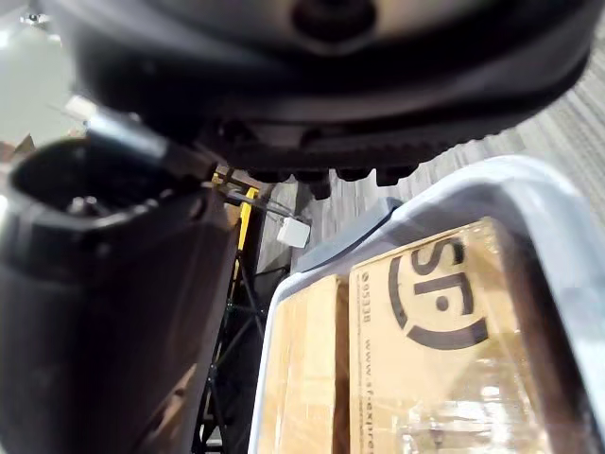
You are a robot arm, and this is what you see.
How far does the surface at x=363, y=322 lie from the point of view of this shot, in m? I'd estimate 0.224 metres.
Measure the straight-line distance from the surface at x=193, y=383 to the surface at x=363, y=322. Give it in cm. About 17.9 centimetres.
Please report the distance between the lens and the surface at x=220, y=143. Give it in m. About 0.057 metres.
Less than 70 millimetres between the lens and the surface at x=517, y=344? no
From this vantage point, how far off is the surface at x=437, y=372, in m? Its depth is about 0.161 metres.
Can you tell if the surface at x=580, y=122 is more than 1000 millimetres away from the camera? no
